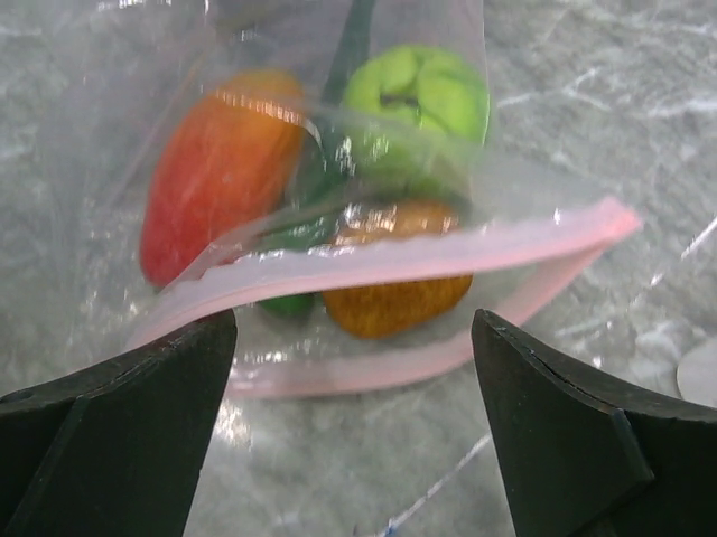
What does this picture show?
Two dark gripper fingers are at the edge of a view of a clear, pink-rimmed plastic bag with colourful produce inside, on a grey marbled surface.
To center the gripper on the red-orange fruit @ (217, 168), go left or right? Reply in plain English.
To center on the red-orange fruit @ (217, 168), the arm must translate left.
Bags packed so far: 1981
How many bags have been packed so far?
So far, 1981 bags have been packed.
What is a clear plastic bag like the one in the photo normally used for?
Holding or storing items
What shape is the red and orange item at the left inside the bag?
It is a rounded oval, like a mango.
